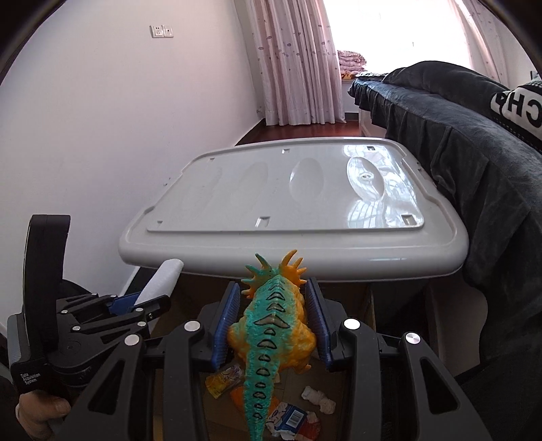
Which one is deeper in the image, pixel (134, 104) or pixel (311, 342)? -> pixel (134, 104)
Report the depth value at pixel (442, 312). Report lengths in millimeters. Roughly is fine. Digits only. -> 310
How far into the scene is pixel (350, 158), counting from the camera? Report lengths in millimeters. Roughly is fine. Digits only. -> 438
